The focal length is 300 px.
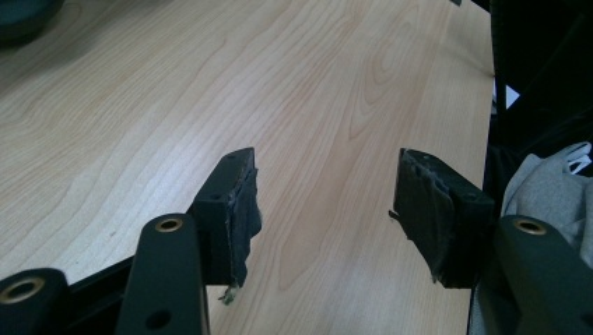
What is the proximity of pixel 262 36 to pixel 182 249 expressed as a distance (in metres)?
0.24

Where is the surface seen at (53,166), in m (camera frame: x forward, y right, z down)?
(0.165, -0.133, 0.000)

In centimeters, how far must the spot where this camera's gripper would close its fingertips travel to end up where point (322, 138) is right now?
12.5

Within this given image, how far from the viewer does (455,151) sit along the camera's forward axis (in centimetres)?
28.0

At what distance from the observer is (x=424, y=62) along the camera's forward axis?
0.33 m

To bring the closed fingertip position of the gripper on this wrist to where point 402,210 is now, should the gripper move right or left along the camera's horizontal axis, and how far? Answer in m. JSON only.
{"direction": "right", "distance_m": 0.025}

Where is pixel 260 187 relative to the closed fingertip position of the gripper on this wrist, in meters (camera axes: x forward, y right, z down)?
(0.088, -0.033, 0.011)

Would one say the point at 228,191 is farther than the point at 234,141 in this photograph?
No

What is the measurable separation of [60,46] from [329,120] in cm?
19.2

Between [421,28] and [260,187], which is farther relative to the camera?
[421,28]

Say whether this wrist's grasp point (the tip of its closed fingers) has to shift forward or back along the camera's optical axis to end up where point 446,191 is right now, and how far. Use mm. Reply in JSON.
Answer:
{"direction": "back", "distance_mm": 34}

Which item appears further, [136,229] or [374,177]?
[374,177]

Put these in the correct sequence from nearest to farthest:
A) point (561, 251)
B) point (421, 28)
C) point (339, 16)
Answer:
point (561, 251) → point (339, 16) → point (421, 28)

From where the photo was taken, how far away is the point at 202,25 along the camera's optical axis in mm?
246

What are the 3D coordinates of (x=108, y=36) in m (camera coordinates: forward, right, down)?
(0.213, -0.133, -0.092)

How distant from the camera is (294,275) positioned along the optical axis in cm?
18.1

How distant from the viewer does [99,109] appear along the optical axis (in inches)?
7.38

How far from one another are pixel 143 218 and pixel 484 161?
0.961 feet

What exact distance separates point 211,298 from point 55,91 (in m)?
0.16

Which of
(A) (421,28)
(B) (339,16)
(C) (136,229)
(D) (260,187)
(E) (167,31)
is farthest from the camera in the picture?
(A) (421,28)

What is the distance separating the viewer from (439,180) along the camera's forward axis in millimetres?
82

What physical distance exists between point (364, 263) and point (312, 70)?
164mm

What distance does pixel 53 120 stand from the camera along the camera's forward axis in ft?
0.57

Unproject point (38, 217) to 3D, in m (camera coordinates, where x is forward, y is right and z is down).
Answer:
(0.152, -0.131, 0.025)

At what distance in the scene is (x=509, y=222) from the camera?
0.07 metres

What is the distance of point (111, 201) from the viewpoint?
166mm

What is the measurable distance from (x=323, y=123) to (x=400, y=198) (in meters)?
0.15
